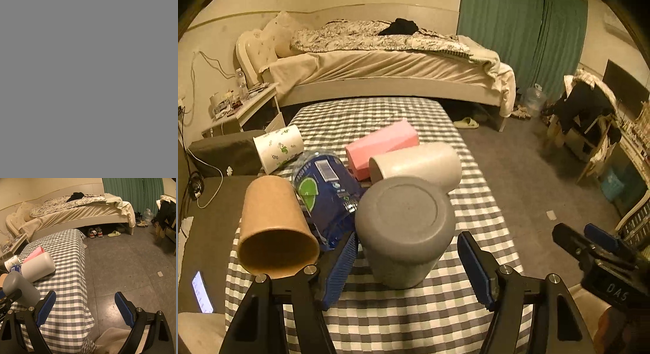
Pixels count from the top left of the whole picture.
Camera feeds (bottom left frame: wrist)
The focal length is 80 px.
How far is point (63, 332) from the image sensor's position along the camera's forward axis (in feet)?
0.434

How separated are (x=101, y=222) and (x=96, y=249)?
1.460ft

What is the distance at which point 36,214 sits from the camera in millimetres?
1079

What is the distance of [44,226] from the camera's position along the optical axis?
3.530ft

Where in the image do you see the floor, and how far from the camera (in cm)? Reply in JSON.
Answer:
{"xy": [133, 266], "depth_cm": 84.7}

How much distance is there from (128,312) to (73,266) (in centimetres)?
21.5

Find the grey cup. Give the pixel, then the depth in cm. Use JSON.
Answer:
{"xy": [26, 288], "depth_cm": 15.5}

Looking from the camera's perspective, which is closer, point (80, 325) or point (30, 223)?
point (80, 325)

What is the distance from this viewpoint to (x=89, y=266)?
0.936 metres

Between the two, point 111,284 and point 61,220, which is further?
point 61,220

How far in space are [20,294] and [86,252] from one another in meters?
1.023

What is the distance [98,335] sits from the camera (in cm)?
46.4

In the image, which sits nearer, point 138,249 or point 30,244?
point 30,244

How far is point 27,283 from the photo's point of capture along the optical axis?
0.164 m

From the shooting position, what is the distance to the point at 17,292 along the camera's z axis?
0.118 meters

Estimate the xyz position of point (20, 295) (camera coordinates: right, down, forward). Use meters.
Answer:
(-0.141, 0.059, 0.123)

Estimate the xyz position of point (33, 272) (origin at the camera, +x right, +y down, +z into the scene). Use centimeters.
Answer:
(-15.7, 1.7, 20.4)

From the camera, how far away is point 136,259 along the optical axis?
91.0 cm

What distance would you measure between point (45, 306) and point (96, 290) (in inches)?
27.27

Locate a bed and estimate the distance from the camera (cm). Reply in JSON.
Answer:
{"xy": [80, 213], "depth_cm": 102.1}
